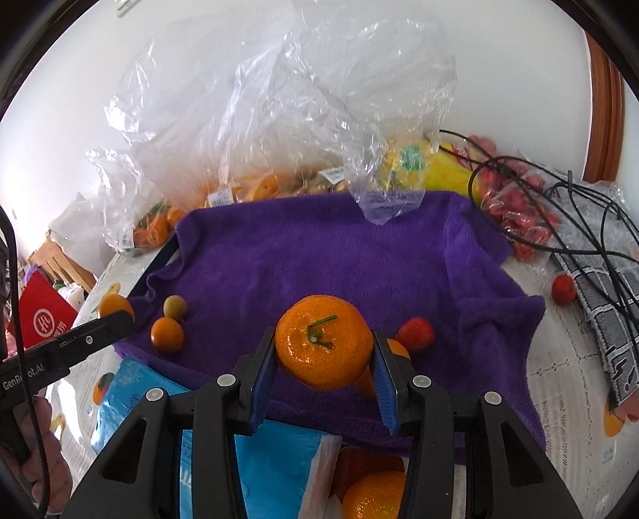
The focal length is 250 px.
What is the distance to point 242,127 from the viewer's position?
0.212 meters

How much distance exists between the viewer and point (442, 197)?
0.208 metres

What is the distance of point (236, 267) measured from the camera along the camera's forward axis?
247 mm

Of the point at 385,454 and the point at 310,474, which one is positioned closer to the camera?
the point at 310,474

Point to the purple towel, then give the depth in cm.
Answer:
(320, 264), 22.5 cm

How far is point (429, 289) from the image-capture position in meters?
0.179

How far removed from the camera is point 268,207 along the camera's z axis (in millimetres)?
268

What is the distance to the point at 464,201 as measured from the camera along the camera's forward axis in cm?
19.0

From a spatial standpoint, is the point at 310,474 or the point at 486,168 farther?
the point at 486,168

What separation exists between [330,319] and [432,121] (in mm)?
186

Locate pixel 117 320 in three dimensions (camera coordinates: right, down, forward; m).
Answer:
(-0.135, 0.032, 0.116)

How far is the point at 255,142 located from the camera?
0.229m

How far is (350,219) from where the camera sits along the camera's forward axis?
0.250 m

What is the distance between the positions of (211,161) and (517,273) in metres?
0.343

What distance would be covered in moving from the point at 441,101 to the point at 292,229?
0.199 metres

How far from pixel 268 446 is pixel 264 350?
4.2cm

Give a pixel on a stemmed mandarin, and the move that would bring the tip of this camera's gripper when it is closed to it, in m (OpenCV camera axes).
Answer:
[324,341], offset (-0.001, -0.009, -0.035)

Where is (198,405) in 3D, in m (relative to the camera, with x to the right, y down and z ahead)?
(-0.038, 0.041, 0.060)

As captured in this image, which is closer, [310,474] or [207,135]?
[310,474]
